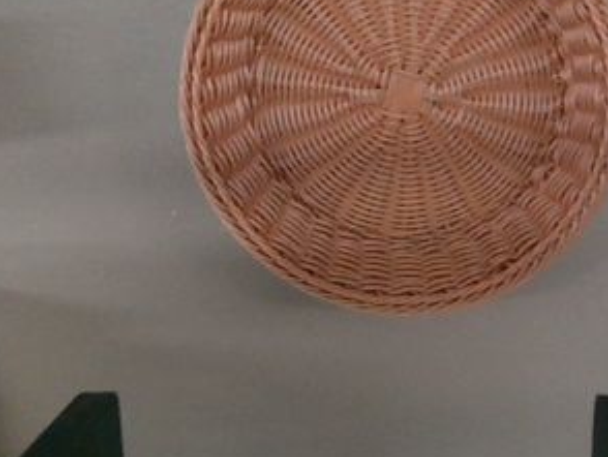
1. what's the real distance the basket at (x=408, y=85) to the point at (x=131, y=83)
In centimetres, please. Roughly is fine. Tell me briefly. It may not be in the frame, in which case answer 'N/A'.
About 20 cm.
2. What's the range from the camera to the point at (x=584, y=439)? In centimetres, please. Roughly is fine. Tell me briefly.
Close to 63 cm.
3. How far back from the lens is the point at (x=34, y=352)? In centimetres, please. Roughly is fine. Tell me briefly.
About 67 cm.
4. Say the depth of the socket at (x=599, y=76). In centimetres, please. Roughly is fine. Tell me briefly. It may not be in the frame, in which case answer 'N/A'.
N/A
